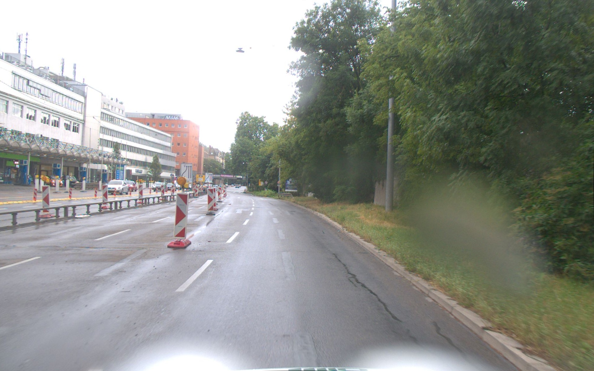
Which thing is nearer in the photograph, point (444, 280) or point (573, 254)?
point (444, 280)

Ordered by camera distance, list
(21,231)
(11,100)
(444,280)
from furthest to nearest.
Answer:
(11,100)
(21,231)
(444,280)

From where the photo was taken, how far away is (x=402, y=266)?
30.9 feet

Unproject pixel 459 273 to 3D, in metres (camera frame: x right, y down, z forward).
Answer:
(2.44, 1.34, 7.72)

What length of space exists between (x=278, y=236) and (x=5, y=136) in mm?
59718

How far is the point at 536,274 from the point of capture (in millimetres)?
7919

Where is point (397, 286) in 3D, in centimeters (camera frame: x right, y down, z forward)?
(150, 155, 783)

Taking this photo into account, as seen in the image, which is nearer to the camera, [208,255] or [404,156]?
[208,255]

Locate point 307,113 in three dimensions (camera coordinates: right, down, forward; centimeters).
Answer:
(36, -464, 3515)

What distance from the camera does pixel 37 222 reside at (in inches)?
789

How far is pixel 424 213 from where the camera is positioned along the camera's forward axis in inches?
869

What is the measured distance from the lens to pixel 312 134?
37257mm

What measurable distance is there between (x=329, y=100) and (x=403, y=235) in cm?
1939

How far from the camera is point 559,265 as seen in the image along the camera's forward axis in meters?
8.05

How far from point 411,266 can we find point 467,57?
4779mm

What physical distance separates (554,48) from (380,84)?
11228 millimetres

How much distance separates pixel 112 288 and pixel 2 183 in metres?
75.5

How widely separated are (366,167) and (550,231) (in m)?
20.6

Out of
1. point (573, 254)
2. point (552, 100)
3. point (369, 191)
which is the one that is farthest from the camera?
point (369, 191)

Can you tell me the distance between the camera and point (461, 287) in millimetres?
6925

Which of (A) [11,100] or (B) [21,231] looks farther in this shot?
(A) [11,100]

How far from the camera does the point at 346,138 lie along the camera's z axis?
3344 cm

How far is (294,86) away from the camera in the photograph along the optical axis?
1310 inches
